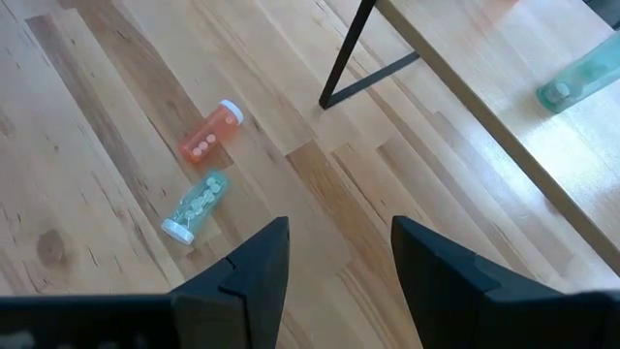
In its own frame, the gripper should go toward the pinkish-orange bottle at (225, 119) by 0.10 meters left and 0.00 meters up.
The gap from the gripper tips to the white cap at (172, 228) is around 0.18 meters.
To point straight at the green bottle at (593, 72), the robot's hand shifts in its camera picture up.
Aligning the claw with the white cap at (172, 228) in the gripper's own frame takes 0.12 meters left and 0.07 meters down.
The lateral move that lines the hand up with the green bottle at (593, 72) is 0.18 meters right.
